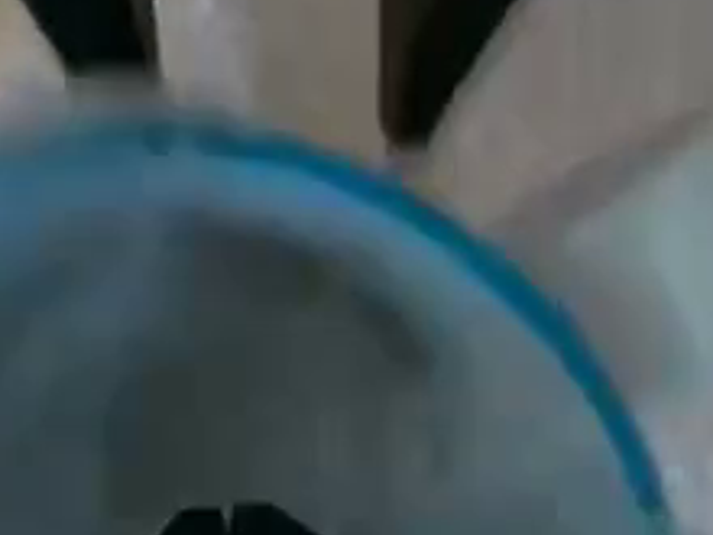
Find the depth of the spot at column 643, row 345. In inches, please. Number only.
7.1

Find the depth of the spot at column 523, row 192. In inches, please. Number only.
7.1

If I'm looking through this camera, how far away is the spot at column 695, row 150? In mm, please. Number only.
182

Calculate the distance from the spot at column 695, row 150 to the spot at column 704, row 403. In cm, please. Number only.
4.0

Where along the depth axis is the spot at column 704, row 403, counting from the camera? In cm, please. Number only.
18.2

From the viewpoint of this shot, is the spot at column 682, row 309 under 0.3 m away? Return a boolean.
true

